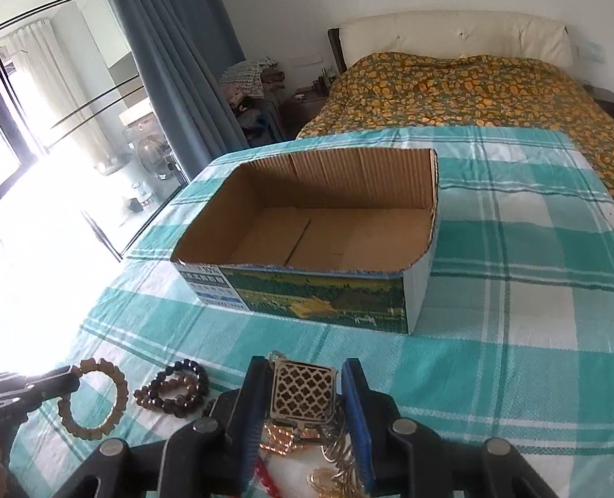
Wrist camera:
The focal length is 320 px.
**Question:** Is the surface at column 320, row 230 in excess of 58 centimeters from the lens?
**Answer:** no

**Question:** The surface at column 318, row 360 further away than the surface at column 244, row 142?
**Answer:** no

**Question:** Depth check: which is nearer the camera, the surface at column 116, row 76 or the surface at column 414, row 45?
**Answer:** The nearer one is the surface at column 414, row 45.

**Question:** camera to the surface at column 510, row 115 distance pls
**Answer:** Maybe 118 centimeters.

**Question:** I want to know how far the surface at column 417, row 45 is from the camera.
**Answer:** 169 centimeters.

